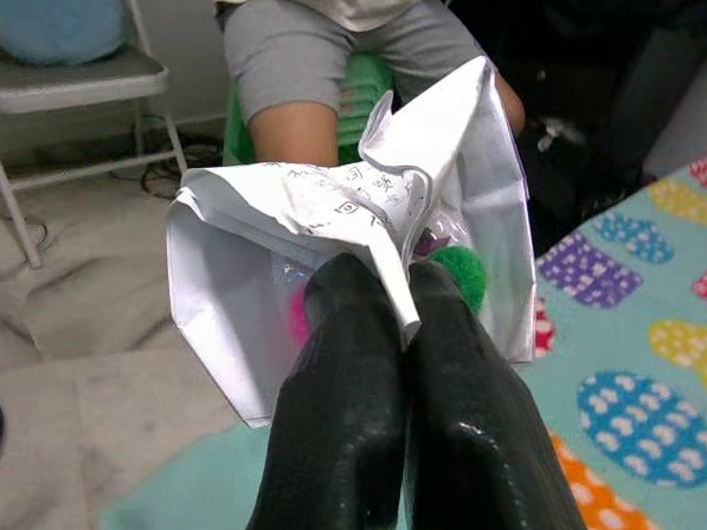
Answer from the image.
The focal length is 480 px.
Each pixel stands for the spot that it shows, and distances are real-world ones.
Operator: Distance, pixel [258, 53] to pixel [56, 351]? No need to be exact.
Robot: Straight line: 706 millimeters.
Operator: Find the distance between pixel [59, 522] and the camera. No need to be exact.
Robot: I'd say 746 millimeters.
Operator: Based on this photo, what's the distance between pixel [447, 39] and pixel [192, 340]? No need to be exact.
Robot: About 905 millimeters.
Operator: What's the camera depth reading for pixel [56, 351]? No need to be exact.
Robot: It's roughly 954 millimeters from the lens.
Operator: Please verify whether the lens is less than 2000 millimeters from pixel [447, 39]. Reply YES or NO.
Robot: YES
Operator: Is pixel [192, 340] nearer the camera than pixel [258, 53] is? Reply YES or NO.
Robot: YES
